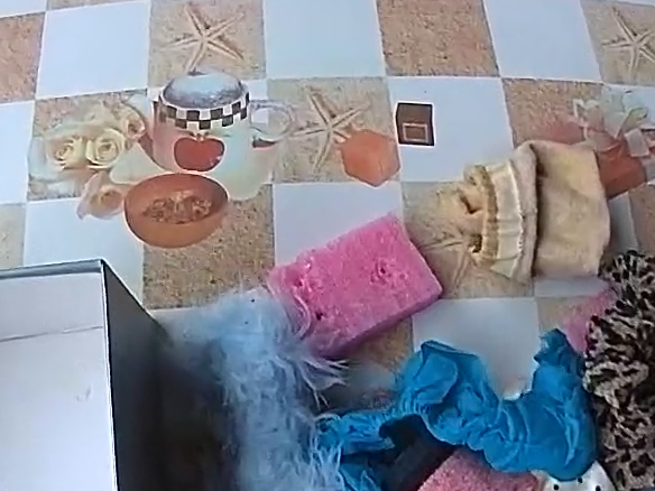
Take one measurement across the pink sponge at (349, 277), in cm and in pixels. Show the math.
Physical size ~ 4.9 cm
Edges: (329, 241), (381, 332)
Size in pixels = sqrt((381 - 329)**2 + (332 - 241)**2) = 105 px
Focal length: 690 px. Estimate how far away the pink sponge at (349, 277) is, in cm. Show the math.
Depth = focal length * physical size / size in pixels = 690 * 4.9 / 105 = 32.2 cm
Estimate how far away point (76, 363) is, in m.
0.335
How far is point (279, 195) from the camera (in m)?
0.345
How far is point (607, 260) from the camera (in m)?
0.324
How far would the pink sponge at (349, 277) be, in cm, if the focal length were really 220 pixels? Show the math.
Depth = focal length * physical size / size in pixels = 220 * 4.9 / 105 = 10.3 cm
